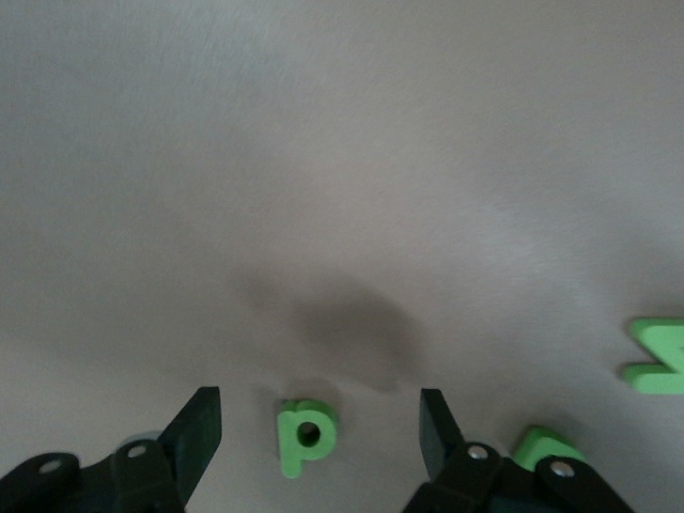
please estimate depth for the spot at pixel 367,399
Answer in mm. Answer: 179 millimeters
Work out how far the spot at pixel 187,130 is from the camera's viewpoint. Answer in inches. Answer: 6.2 inches
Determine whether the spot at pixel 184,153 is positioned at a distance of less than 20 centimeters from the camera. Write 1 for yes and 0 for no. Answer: 1
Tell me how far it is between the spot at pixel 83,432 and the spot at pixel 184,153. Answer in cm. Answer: 13.3 centimeters
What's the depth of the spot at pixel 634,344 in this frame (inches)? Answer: 6.7 inches
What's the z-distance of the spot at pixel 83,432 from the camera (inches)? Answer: 7.3 inches
